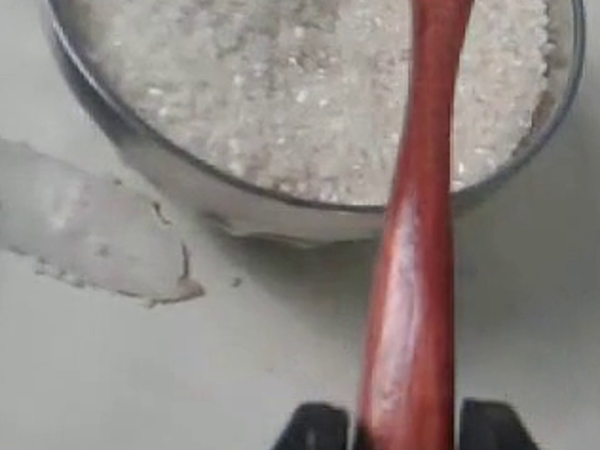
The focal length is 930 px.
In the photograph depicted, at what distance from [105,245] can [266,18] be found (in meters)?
0.075

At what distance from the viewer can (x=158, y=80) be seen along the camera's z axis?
0.214 metres

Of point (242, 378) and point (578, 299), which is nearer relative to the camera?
point (242, 378)

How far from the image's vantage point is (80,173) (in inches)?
10.38

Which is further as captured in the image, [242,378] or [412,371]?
[242,378]

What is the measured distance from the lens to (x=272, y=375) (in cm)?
25.3

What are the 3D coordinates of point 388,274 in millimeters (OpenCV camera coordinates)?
(11, 6, 114)

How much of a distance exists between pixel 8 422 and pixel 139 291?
0.146ft

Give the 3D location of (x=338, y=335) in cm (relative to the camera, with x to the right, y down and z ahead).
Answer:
(1.1, 3.1, 26.2)

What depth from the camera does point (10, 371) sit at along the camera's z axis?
238 mm

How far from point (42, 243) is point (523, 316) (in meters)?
0.138

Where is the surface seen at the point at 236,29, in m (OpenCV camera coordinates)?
(-0.015, -0.047, 0.229)

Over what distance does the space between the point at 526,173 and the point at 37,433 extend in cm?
16.5

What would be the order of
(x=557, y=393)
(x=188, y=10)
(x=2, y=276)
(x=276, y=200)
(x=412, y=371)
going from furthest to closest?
(x=557, y=393) → (x=2, y=276) → (x=188, y=10) → (x=276, y=200) → (x=412, y=371)

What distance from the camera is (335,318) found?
0.864 feet

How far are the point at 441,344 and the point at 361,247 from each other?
0.547 feet

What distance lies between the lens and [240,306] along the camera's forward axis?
0.848ft

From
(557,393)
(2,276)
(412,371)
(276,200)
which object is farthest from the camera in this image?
(557,393)

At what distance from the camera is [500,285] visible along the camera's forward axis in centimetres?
28.0

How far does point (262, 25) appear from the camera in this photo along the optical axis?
234mm

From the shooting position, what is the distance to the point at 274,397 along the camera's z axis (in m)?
0.250

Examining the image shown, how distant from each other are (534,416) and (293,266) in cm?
8.2

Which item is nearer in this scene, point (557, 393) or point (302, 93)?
point (302, 93)
